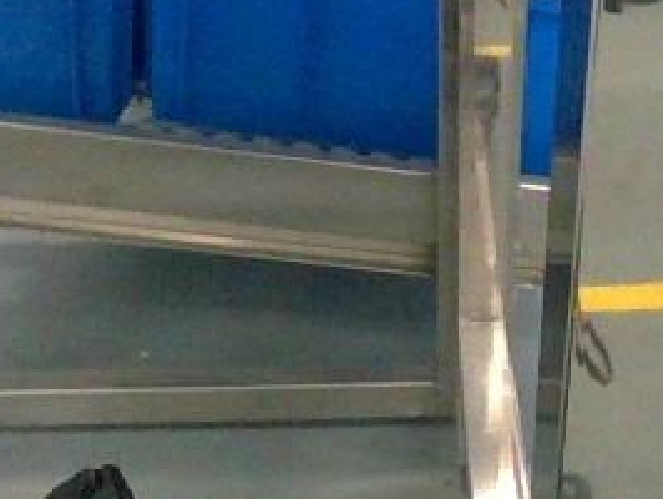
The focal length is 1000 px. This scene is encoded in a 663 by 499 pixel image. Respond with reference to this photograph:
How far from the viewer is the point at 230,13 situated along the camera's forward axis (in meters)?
0.862

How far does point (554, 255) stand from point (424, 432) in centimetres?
77.9

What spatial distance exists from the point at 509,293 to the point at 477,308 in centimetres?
2.9

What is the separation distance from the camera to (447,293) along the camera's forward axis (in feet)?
2.706

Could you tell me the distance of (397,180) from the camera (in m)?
0.873

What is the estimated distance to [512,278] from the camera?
78.4 centimetres

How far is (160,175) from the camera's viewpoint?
0.883 meters

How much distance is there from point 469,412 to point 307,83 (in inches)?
13.45

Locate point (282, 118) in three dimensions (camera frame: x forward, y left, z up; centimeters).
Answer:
(91.3, 4.2, 11.9)

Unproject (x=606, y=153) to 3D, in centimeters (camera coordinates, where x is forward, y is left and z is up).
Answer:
(19.6, -5.6, 1.9)

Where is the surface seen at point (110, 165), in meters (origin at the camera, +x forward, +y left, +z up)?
(0.880, 0.188, 0.072)

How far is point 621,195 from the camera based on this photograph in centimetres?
20.0

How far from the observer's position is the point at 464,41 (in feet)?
2.343

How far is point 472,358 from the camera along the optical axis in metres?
0.767

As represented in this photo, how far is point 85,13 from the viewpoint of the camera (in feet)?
2.834

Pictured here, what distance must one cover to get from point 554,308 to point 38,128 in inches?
28.05
